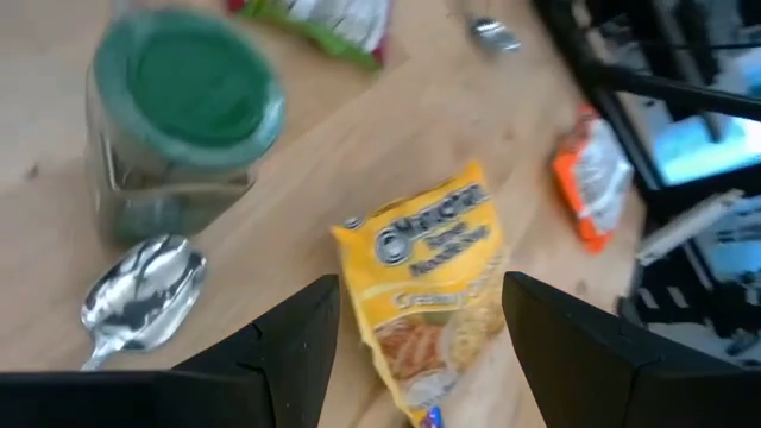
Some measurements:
Which way is the yellow ramen packet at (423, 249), left or right of the gripper jaws? Format: JSON
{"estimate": "right"}
What is the forward (approach-axis) distance from the jaw tips to the yellow ramen packet? I need it in cm. Format: JSON
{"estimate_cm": 10.8}
